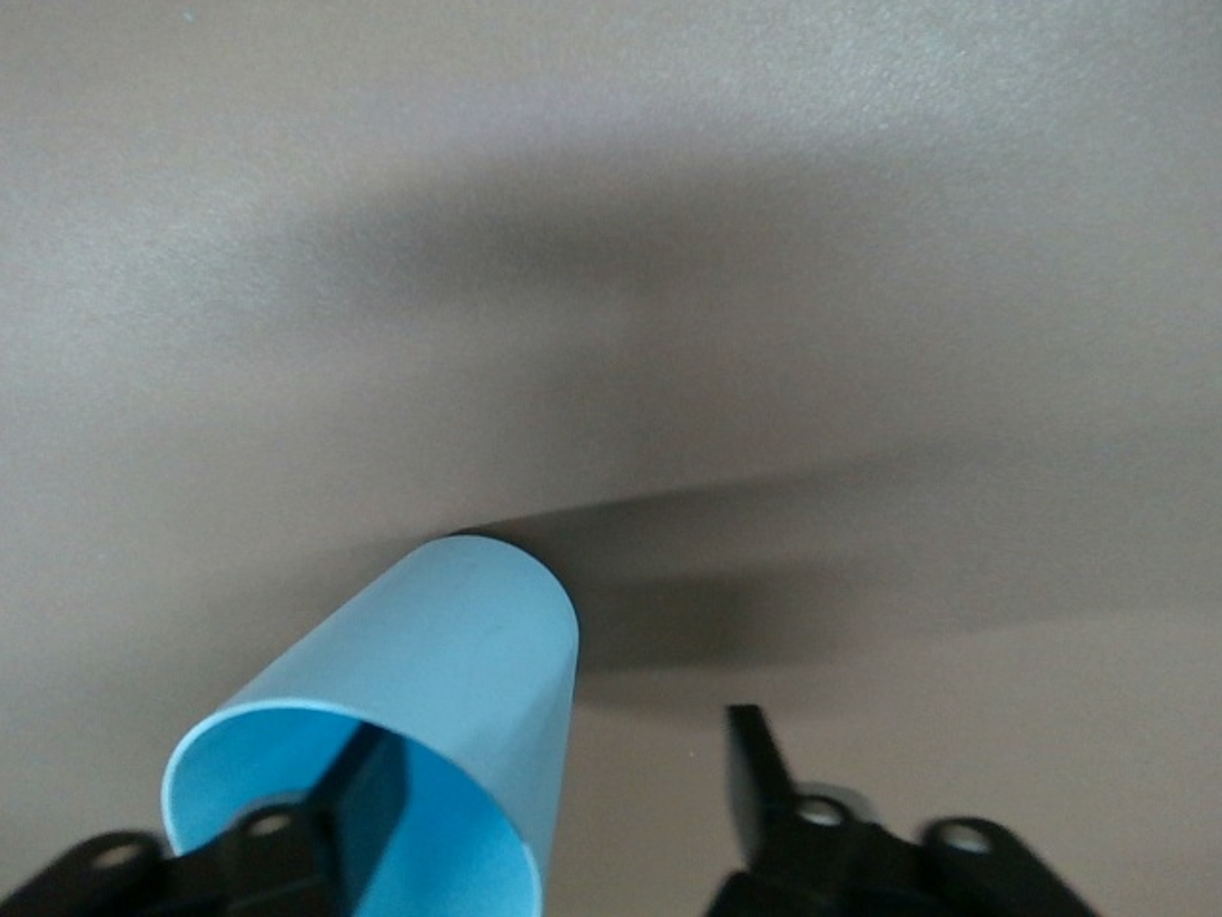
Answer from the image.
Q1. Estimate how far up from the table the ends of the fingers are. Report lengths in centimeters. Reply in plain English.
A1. I'd estimate 4.9 cm.

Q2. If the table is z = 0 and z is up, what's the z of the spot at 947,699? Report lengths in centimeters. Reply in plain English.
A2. Its height is 0.0 cm.

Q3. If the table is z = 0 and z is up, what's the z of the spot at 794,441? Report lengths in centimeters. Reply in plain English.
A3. It's 0.0 cm up.

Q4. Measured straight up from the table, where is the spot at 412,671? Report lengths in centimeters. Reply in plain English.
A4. It's 6.7 cm up.

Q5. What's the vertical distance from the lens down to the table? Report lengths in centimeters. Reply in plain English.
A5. It's 17.3 cm up.

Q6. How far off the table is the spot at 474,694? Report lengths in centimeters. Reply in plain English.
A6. Its height is 6.6 cm.

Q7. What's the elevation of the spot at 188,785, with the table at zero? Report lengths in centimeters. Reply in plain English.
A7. Its height is 8.2 cm.

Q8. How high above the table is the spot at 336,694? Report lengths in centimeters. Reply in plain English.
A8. Its height is 7.9 cm.

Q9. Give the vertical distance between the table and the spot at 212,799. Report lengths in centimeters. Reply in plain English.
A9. Its height is 7.8 cm.

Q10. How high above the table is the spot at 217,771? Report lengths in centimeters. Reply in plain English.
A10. Its height is 7.5 cm.

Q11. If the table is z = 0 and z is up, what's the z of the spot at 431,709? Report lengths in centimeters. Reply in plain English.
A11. It's 7.6 cm up.

